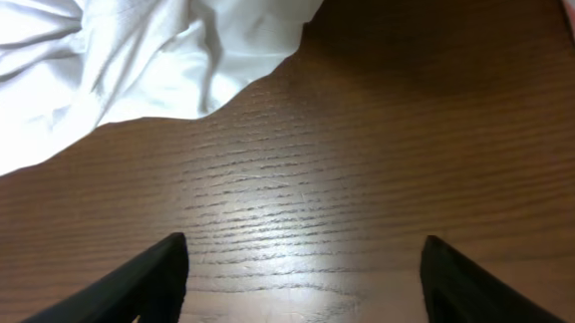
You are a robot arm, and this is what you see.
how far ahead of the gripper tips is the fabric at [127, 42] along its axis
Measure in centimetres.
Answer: 6.2 centimetres
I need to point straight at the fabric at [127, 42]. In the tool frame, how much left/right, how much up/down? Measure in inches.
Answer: 2.8 inches left, 2.1 inches up
